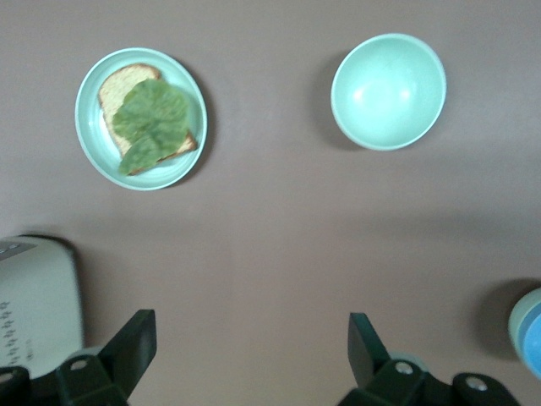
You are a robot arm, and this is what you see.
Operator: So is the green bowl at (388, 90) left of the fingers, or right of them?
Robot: right
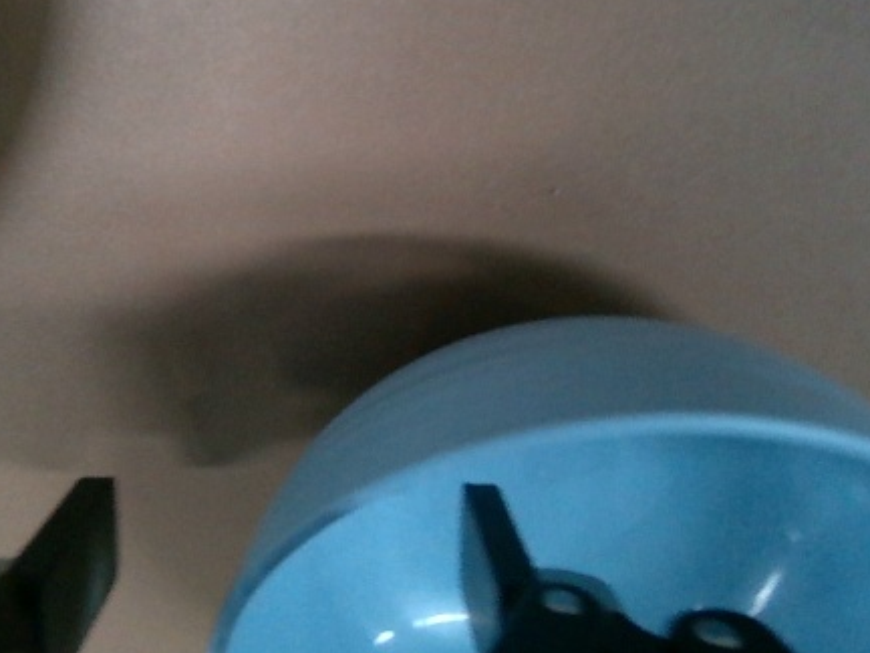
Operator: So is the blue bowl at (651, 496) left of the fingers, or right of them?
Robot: right
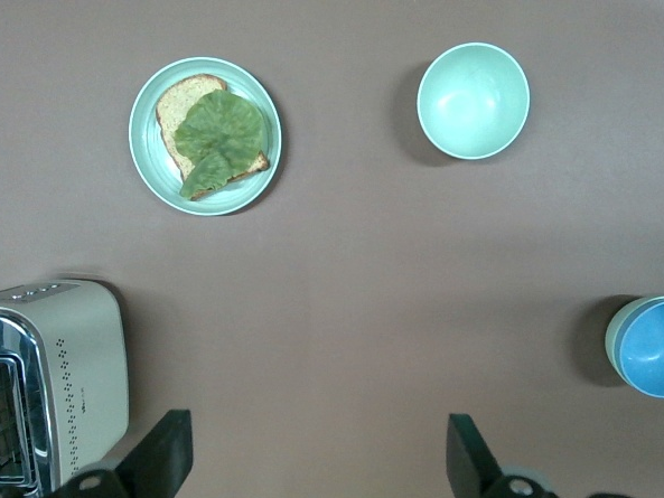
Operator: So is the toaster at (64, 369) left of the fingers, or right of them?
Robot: left
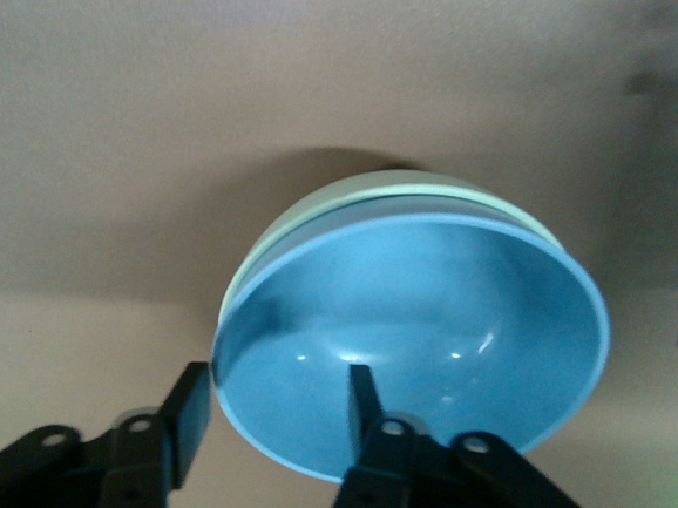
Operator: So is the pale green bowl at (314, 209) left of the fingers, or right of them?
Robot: right
